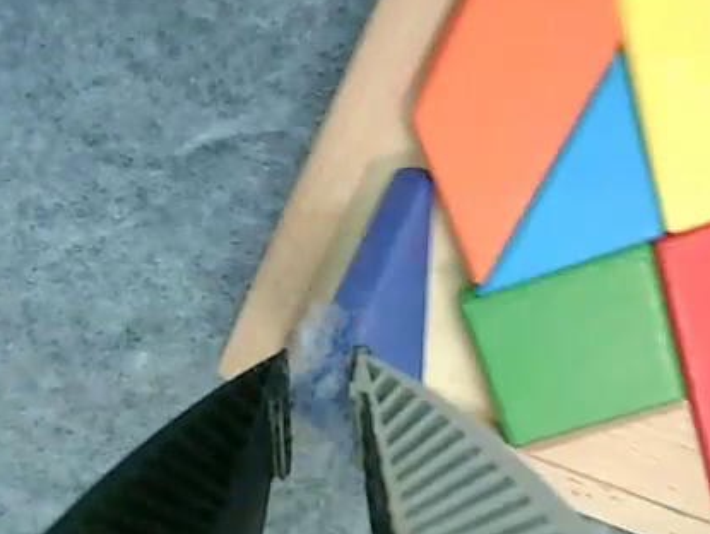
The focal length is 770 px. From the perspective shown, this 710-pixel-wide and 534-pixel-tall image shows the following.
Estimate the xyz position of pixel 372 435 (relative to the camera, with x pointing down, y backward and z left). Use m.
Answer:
(0.024, -0.108, -0.002)

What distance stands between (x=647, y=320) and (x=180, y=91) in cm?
8.9

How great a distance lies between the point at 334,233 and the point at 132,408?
0.060 m

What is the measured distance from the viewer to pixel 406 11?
4.62 inches

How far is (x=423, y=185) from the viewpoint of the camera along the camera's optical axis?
129 millimetres

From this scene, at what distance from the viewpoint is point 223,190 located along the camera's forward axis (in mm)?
138

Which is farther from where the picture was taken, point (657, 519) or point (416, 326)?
point (657, 519)

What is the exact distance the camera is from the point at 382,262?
0.129m

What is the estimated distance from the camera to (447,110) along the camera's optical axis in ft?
0.400

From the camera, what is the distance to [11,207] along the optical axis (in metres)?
0.140

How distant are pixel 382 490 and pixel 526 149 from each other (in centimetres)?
5.9

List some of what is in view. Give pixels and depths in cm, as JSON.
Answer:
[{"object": "fabric", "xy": [16, 110], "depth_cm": 13.2}]

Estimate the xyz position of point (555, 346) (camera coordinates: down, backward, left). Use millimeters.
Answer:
(14, -138, -36)

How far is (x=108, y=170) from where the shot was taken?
0.136m

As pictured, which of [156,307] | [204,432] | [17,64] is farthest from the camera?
[156,307]

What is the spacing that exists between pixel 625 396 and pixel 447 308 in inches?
1.41

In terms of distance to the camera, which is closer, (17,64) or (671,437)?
(17,64)

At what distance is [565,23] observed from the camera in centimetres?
11.6
